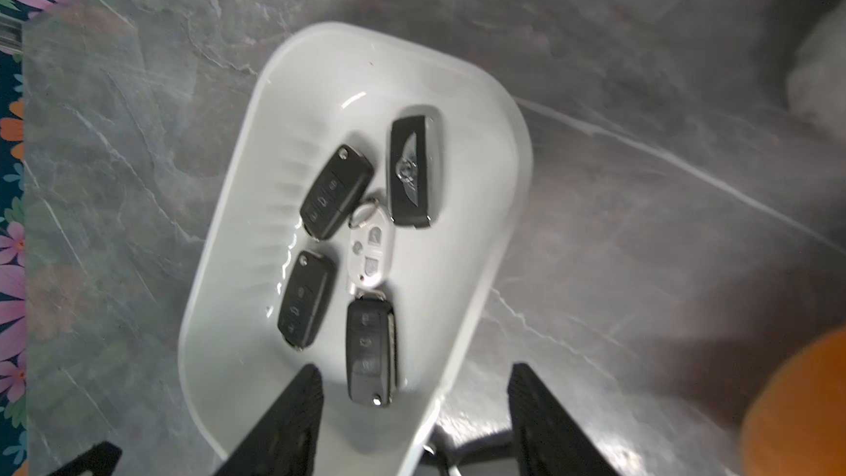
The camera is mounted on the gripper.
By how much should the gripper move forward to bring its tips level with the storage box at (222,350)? about 8.4 cm
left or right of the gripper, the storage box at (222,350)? left
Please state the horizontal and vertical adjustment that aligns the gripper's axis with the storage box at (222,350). 11.8 cm left, then 9.0 cm down
